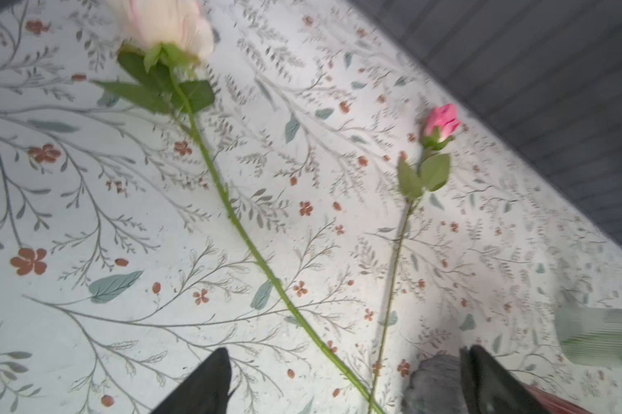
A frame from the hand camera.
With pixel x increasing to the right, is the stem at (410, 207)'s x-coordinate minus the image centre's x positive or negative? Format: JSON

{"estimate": "positive"}

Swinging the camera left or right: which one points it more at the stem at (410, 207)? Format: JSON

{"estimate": "right"}

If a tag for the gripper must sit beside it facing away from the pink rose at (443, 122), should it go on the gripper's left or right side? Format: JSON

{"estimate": "left"}

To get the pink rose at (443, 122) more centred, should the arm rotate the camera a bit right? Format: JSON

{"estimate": "yes"}

